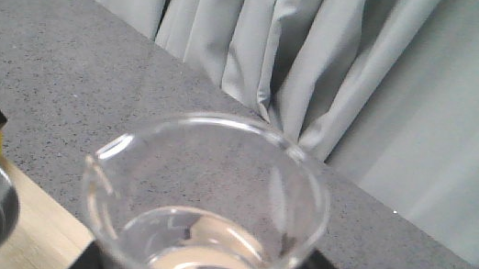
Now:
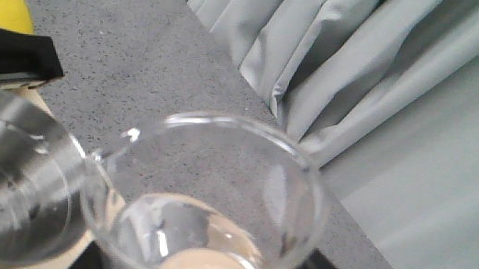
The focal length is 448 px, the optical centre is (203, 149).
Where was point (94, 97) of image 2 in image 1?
[80, 158]
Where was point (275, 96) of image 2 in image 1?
[262, 102]
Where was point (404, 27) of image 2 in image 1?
[357, 0]
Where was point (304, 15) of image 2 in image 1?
[262, 18]
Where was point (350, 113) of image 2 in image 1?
[336, 96]
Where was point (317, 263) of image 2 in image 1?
on the gripper
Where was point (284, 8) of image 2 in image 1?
[243, 18]
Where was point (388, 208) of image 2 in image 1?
[406, 177]
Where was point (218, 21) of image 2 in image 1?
[187, 49]
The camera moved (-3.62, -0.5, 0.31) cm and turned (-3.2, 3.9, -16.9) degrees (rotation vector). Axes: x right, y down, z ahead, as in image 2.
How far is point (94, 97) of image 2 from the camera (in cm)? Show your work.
Same point in image 1: (80, 158)
Lens distortion: small
Without the rotation = (80, 158) rotated by (3.2, -3.9, 16.9) degrees = (53, 92)
Disparity in x = 53 − 94 = -41 px
Pixels from centre = 53 − 203 = -150 px
Depth = (focal length × move right − pixels from centre × move ahead) / disparity = (448 × (-3.62) − (-150) × 0.31) / (-41) = (-1621.76 − (-46.5)) / (-41) = -1575.26 / (-41) = 38.4 cm
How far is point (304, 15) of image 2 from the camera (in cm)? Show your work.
Same point in image 1: (262, 18)
Lens distortion: small
Without the rotation = (262, 18) rotated by (3.2, -3.9, 16.9) degrees = (272, 11)
Disparity in x = 272 − 304 = -32 px
Pixels from centre = 272 − 203 = 69 px
Depth = (focal length × move right − pixels from centre × move ahead) / disparity = (448 × (-3.62) − 69 × 0.31) / (-32) = (-1621.76 − 21.39) / (-32) = -1643.15 / (-32) = 51.3 cm
